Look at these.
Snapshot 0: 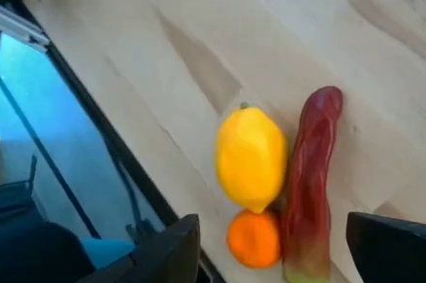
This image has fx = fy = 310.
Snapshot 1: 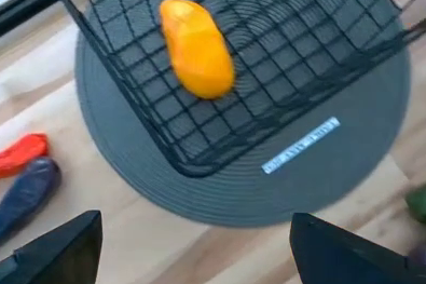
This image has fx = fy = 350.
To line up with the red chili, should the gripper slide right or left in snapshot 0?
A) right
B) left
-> A
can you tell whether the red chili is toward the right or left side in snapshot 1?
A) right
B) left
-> B
